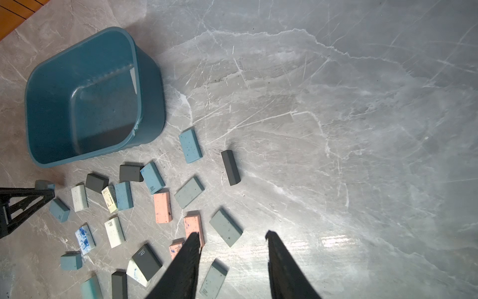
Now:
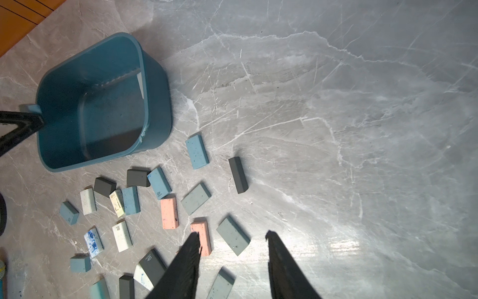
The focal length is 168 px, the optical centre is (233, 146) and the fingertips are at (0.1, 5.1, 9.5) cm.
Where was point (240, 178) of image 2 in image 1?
[233, 171]
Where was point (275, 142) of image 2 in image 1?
[266, 135]
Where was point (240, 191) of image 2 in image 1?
[233, 184]
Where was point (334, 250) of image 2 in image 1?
[322, 238]
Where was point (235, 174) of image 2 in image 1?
[227, 167]
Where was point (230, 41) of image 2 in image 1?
[223, 37]
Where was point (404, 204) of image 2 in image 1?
[387, 193]
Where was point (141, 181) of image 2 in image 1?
[134, 176]
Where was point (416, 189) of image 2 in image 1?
[398, 178]
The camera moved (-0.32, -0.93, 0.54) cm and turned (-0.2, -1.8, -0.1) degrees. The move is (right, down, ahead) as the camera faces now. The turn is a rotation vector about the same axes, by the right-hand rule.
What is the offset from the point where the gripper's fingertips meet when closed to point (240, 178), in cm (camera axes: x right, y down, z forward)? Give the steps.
Same point in image 1: (233, 171)
Lens distortion: small
Corrected for the turn = (233, 171) rotated by (0.2, 1.8, 0.1) degrees = (238, 170)
Parallax in y = 170 - 178 = -8 px, too small to triangulate
Estimated depth ~ 22.3 cm
Right of the camera ~ 1.0 cm
Down from the camera ~ 4.0 cm
Offset = (right, down, depth) - fingertips = (1.0, 4.0, 22.3) - (0.1, 5.1, 9.5) = (0.9, -1.1, 12.8) cm
Is that point where the fingertips would close? no
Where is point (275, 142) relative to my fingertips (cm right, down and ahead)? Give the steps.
Same point in image 1: (266, 135)
Lens distortion: small
Corrected for the turn = (266, 135) rotated by (0.2, 1.8, 0.1) degrees = (272, 134)
Parallax in y = 134 - 142 = -8 px, too small to triangulate
Estimated depth ~ 22.9 cm
Right of the camera = (x - centre x) * depth / focal length = (275 - 233) * 22.9 / 168 = 5.7 cm
Down from the camera = (y - centre y) * depth / focal length = (142 - 146) * 22.9 / 168 = -0.5 cm
Offset = (right, down, depth) - fingertips = (5.7, -0.5, 22.9) - (0.1, 5.1, 9.5) = (5.6, -5.6, 13.4) cm
Is that point where the fingertips would close? no
